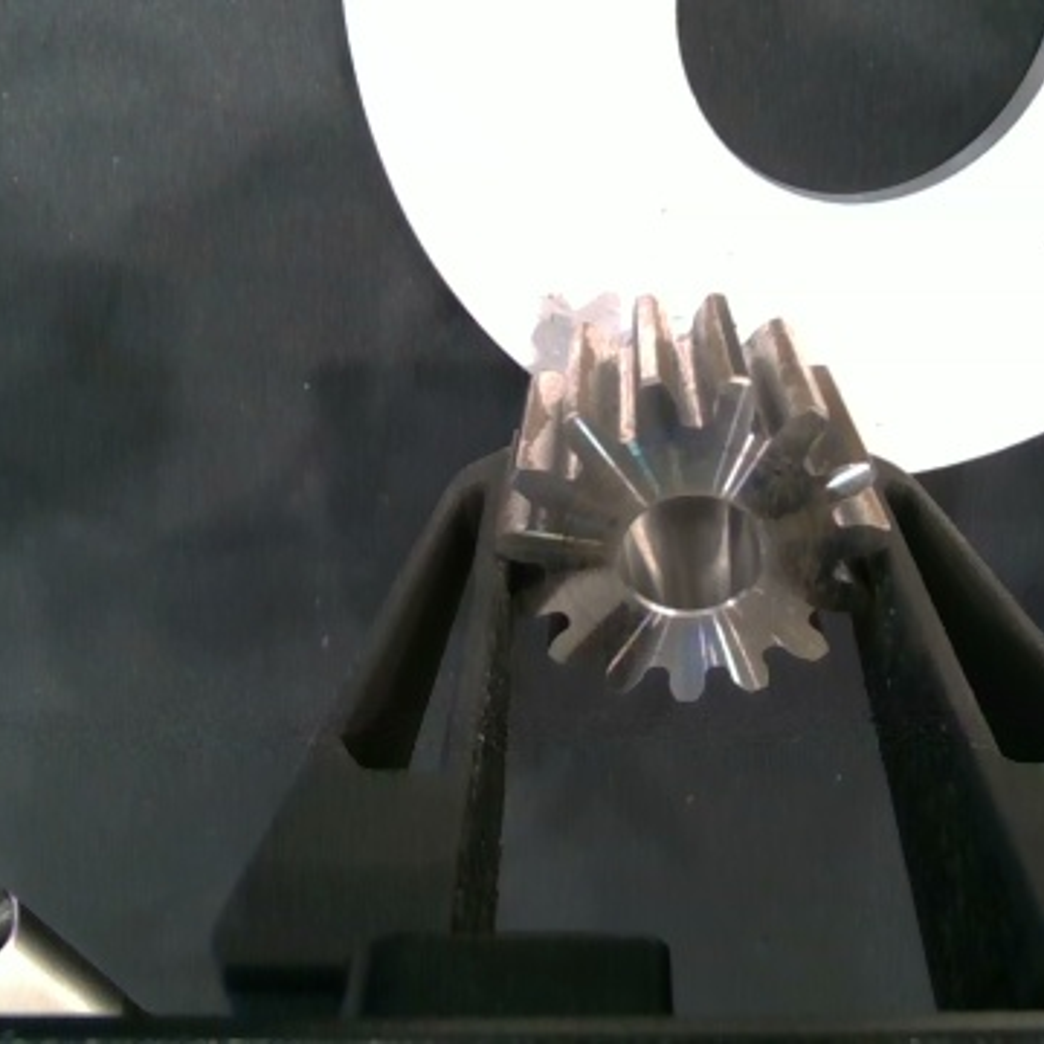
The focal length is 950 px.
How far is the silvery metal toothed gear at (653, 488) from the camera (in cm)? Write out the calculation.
Physical span ≈ 3.9 cm
Edges: (515, 459), (884, 537)
Span in the image = √((884 − 515)² + (537 − 459)²) = 377 px
Distance from the camera = focal length × physical span ÷ span in the image = 950 × 3.9 ÷ 377 = 9.8 cm
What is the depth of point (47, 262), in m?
0.148
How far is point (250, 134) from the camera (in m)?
0.137
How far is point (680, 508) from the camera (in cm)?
10.3
